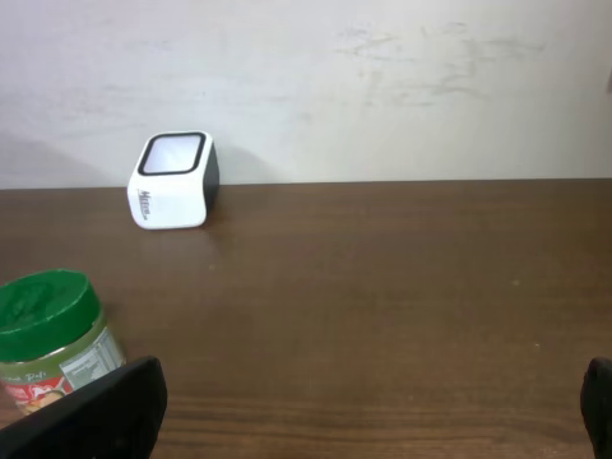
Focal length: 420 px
Prompt: What is the projected distance from the fingertips to the jar @ (36, 320) along the approach direction? (in centimeters) Digits only.
Response: 12.7

Prompt: Which side would I find the jar @ (36, 320) on relative to my fingers, left or right?
Response: left

